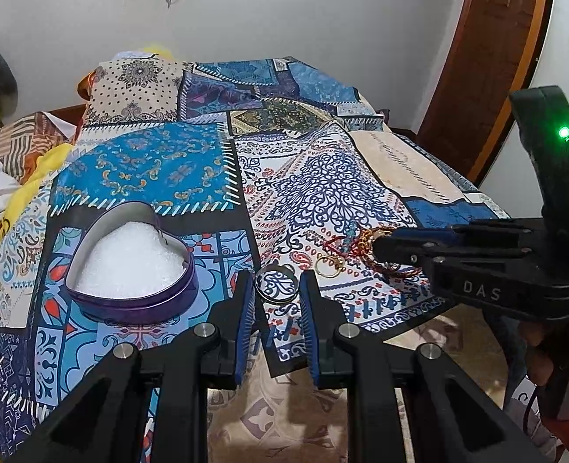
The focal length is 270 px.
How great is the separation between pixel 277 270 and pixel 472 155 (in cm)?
196.9

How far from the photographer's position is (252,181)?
309 millimetres

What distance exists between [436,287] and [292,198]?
0.551ft

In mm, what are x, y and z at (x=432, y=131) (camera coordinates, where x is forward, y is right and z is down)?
(1877, 1242, -806)

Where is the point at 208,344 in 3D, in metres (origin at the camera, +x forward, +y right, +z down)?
(0.074, -0.023, 0.034)

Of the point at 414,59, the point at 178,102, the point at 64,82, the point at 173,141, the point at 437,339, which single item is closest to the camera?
the point at 437,339

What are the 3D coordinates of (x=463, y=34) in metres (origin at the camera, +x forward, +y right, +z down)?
(1.302, 1.406, -1.466)

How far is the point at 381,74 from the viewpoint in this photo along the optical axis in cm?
161.8

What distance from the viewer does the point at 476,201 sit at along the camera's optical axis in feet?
1.11

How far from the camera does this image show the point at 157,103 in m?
0.48

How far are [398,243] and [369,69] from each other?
1859mm

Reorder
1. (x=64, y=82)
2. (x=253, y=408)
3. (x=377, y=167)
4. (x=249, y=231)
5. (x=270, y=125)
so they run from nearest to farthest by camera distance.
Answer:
(x=253, y=408) → (x=249, y=231) → (x=377, y=167) → (x=270, y=125) → (x=64, y=82)

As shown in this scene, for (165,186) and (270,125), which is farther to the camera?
(270,125)

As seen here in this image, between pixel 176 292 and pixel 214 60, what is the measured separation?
4.805 feet

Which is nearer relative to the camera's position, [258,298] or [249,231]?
[258,298]

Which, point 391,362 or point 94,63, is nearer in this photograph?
point 391,362

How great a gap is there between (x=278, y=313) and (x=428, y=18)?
2257 millimetres

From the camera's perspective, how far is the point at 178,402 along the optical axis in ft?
0.17

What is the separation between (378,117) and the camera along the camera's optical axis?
0.62 metres

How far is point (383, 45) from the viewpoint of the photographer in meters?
1.44

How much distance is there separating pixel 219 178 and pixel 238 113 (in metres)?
0.24

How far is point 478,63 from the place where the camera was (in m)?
1.28

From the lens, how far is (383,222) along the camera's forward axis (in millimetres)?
232
